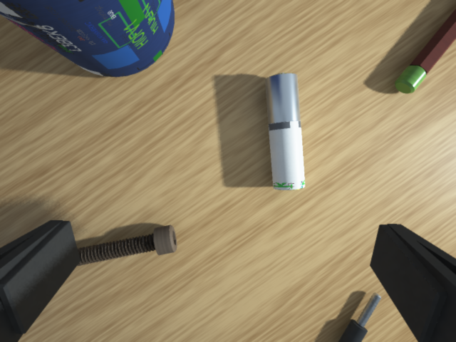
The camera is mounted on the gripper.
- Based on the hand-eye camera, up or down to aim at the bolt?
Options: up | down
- down
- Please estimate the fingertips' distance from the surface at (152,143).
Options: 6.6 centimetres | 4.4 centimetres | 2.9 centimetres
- 6.6 centimetres
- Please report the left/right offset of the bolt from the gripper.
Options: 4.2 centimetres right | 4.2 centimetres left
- 4.2 centimetres left
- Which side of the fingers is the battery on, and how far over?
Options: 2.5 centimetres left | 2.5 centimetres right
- 2.5 centimetres right
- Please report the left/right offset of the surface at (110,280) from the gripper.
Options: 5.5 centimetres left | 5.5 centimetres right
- 5.5 centimetres left
